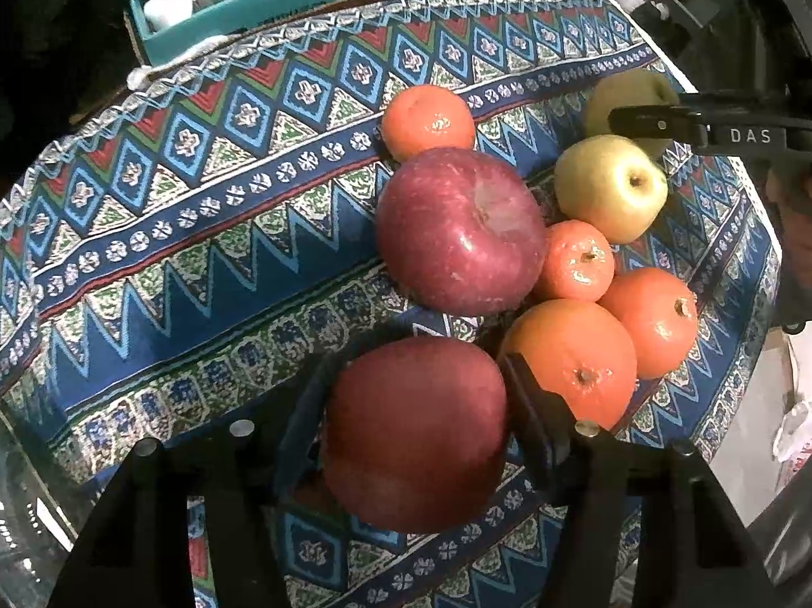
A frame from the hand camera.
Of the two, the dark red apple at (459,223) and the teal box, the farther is the teal box.
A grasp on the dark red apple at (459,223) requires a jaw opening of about 6.8 centimetres.
